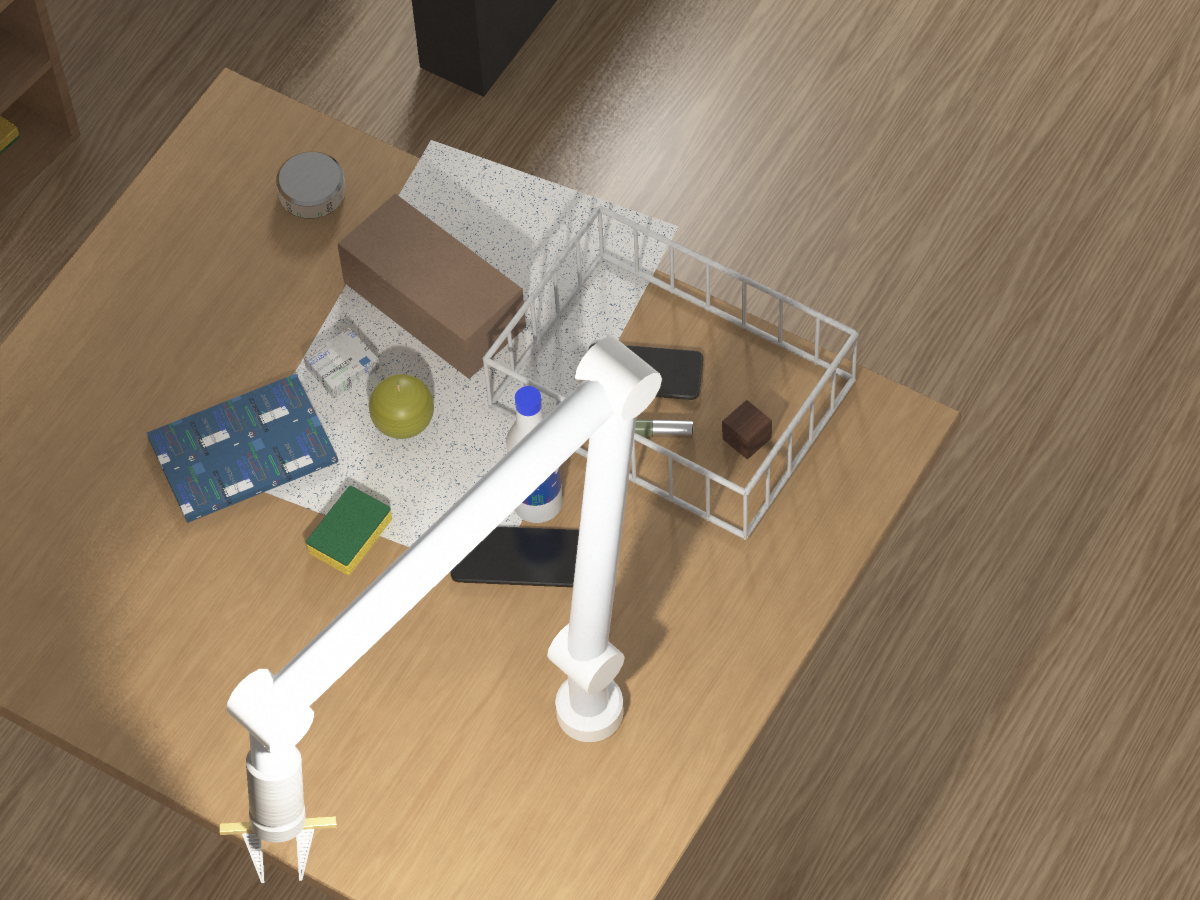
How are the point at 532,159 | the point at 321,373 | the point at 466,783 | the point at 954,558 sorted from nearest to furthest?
the point at 466,783
the point at 321,373
the point at 954,558
the point at 532,159

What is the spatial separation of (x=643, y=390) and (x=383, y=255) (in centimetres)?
84.8

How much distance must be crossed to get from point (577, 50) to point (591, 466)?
194.4cm

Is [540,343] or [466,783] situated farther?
[540,343]

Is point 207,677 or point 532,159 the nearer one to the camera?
point 207,677

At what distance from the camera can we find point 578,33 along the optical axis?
17.477ft

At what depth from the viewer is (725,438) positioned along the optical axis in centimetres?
407.1

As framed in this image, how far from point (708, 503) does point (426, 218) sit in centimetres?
51.5

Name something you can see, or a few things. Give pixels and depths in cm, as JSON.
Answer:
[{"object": "phone", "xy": [521, 558], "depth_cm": 399.2}, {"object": "battery", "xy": [664, 428], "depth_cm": 406.7}]

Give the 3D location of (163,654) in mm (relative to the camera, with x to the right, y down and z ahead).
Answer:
(-508, 238, 3950)

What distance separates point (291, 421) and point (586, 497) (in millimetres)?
686

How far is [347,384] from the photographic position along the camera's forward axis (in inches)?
162.31

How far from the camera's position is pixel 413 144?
17.137ft

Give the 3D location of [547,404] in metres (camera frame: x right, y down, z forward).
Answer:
(-0.064, -0.055, 4.113)

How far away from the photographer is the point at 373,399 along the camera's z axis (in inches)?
159.64

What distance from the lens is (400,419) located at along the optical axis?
13.253 feet

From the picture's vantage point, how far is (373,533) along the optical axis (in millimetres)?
4002

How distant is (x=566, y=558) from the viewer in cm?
399.0
